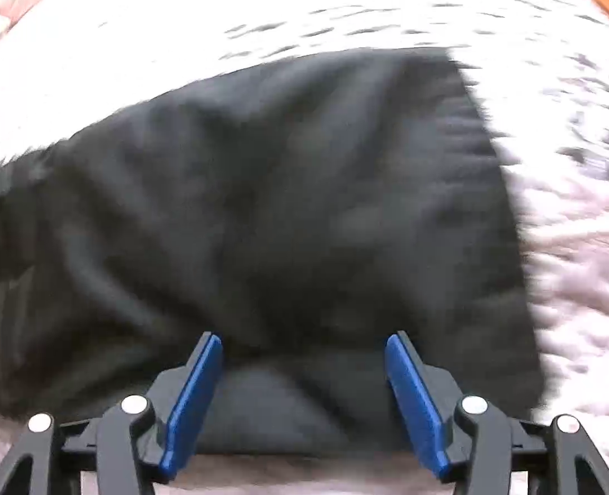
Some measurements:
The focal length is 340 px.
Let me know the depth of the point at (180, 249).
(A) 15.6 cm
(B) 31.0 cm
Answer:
(A) 15.6 cm
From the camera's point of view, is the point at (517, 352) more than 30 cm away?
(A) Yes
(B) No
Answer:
(B) No
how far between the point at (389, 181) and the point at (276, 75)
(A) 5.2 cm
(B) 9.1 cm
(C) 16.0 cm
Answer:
(B) 9.1 cm
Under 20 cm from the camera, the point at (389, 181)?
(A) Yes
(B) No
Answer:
(A) Yes
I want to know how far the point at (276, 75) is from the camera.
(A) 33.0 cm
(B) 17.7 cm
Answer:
(B) 17.7 cm
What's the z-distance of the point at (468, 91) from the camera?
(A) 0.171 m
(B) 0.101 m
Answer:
(A) 0.171 m
